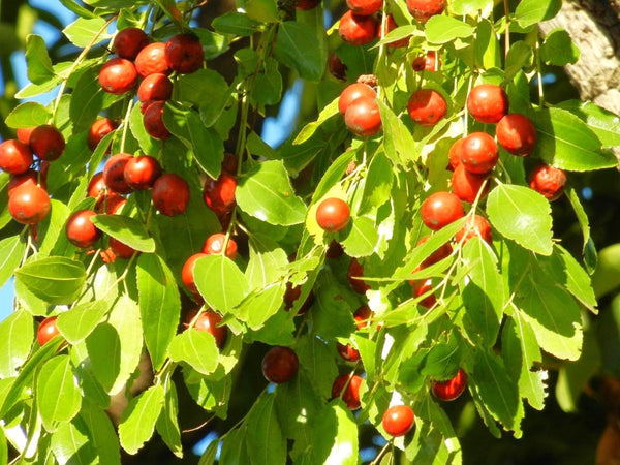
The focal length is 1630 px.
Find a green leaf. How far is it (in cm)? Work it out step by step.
Location: (157, 306)
Edge pixels: (153, 254), (160, 367)
Size in pixels = √((160 − 153)² + (367 − 254)²) = 113 px
Physical size ≈ 5.2 cm
Distance from the camera = focal length × physical size / size in pixels = 1630 × 5.2 / 113 = 75.0 cm
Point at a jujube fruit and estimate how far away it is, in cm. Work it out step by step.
Location: (441, 210)
Edge pixels: (422, 218), (460, 202)
Size in pixels = √((460 − 422)² + (218 − 202)²) = 41 px
Physical size ≈ 1.8 cm
Distance from the camera = focal length × physical size / size in pixels = 1630 × 1.8 / 41 = 71.6 cm
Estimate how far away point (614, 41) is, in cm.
91.0
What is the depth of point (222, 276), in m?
0.754
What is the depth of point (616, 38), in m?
0.910
